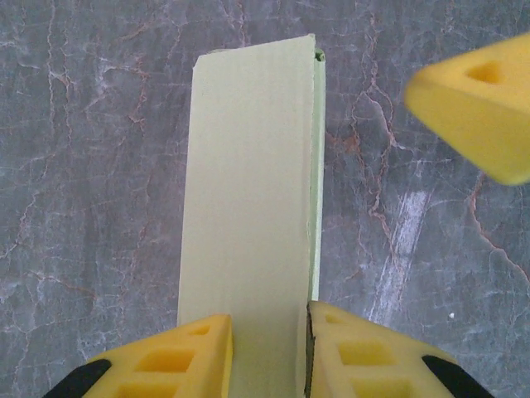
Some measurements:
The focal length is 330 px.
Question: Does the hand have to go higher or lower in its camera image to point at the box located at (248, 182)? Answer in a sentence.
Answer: To be aimed dead at the box located at (248, 182), I should move in my camera view up.

